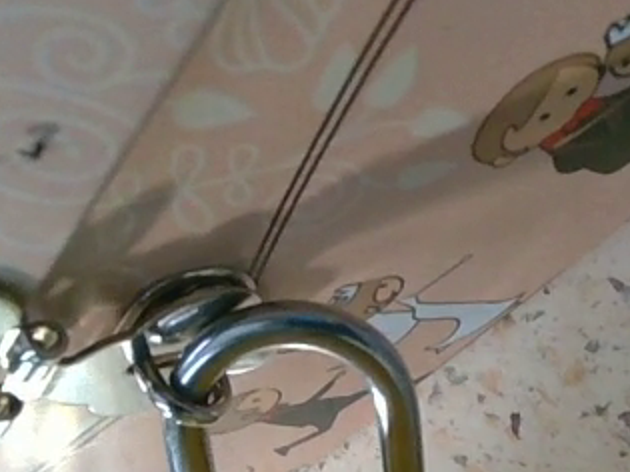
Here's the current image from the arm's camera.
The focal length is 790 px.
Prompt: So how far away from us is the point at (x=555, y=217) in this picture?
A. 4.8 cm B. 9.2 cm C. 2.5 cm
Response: B.

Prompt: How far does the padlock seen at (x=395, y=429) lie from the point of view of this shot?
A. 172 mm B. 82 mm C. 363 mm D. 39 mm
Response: B.

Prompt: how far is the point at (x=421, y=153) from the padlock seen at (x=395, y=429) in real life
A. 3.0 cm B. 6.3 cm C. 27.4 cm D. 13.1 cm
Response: A.

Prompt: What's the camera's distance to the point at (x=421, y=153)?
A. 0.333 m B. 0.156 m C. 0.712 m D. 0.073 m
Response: D.

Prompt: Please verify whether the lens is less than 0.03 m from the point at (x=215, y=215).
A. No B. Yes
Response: A.

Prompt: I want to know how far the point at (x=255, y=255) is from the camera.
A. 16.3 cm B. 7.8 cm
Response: B.

